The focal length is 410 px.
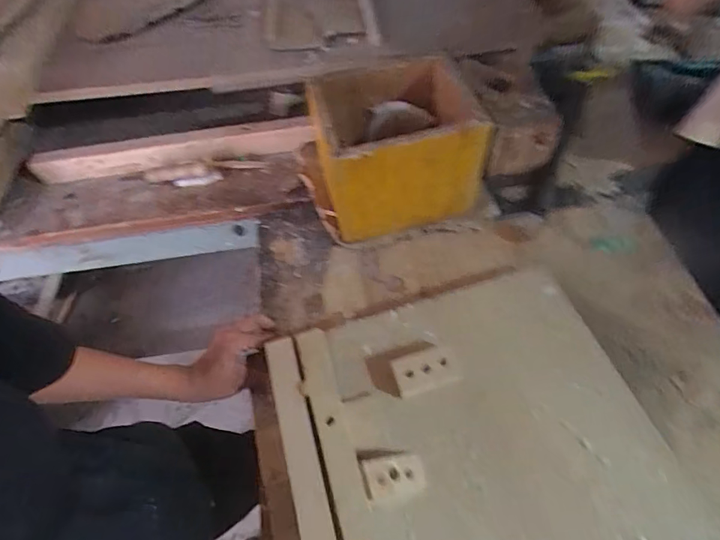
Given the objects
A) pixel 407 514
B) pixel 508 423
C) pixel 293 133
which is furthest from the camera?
pixel 293 133

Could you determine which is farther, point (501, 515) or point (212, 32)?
point (212, 32)

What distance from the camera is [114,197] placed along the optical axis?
754 mm

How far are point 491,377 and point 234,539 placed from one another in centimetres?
101.6

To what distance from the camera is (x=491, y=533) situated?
0.40 m

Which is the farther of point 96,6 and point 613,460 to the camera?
point 96,6

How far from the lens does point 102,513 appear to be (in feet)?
1.08

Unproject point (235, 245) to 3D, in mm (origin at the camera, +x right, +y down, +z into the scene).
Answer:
(-235, -46, 778)

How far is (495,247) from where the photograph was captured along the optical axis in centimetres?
62.7

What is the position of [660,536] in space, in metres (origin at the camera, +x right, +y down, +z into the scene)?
(0.286, 0.254, 0.393)

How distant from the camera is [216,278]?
5.097 ft

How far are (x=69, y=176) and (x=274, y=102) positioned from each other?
410mm

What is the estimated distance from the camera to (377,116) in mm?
641

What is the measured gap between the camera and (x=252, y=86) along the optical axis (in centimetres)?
81.2

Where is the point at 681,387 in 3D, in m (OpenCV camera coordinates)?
(0.389, 0.143, 0.498)

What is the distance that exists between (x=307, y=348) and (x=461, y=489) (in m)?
0.21

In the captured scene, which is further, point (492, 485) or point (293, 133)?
point (293, 133)

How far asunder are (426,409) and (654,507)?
23.7 cm

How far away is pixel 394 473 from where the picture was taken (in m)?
0.41

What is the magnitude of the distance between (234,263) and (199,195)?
84.8cm

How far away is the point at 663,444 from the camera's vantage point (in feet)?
1.46

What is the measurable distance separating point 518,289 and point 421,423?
209 millimetres

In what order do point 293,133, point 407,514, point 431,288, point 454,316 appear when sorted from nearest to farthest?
point 407,514
point 454,316
point 431,288
point 293,133
